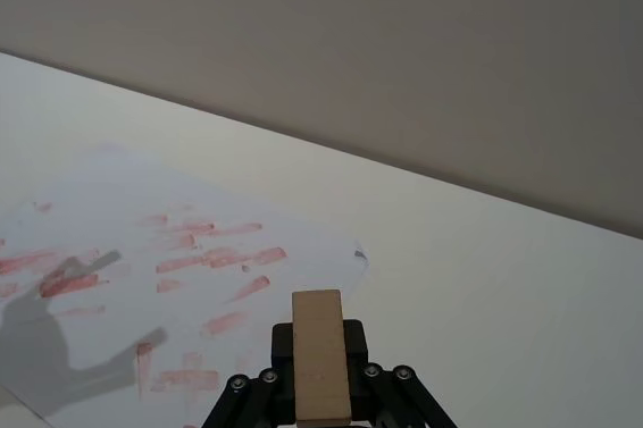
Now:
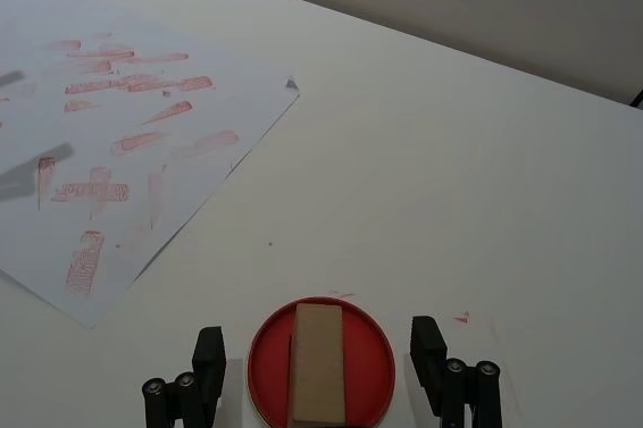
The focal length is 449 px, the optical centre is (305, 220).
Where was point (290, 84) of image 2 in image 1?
[358, 254]
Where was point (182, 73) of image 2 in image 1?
[258, 244]
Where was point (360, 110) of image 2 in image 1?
[428, 278]
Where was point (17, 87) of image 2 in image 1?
[115, 268]
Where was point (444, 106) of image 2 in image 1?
[510, 269]
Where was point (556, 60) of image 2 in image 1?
[617, 213]
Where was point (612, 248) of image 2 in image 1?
out of view
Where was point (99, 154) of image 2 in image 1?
[190, 338]
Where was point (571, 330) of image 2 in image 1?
out of view
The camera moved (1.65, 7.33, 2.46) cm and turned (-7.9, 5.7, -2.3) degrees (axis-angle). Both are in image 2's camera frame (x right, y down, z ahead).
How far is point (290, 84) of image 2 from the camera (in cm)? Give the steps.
Same point in image 1: (358, 254)
Lens distortion: small
Corrected for the turn = (358, 254) rotated by (7.9, -5.7, 2.3) degrees = (313, 193)
Parallax in y = 193 - 84 = 109 px
Pixels from centre = 193 - 220 = -27 px
Depth = (focal length * move down - pixels from centre * move ahead) / parallax = (449 * 7.33 - (-27) * 2.46) / 109 = (3291.17 - (-66.42)) / 109 = 3357.59 / 109 = 30.8 cm
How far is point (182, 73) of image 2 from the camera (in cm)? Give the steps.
Same point in image 1: (258, 244)
Lens distortion: small
Corrected for the turn = (258, 244) rotated by (7.9, -5.7, 2.3) degrees = (212, 179)
Parallax in y = 179 - 73 = 106 px
Pixels from centre = 179 - 220 = -41 px
Depth = (focal length * move down - pixels from centre * move ahead) / parallax = (449 * 7.33 - (-41) * 2.46) / 106 = (3291.17 - (-100.86)) / 106 = 3392.03 / 106 = 32.0 cm
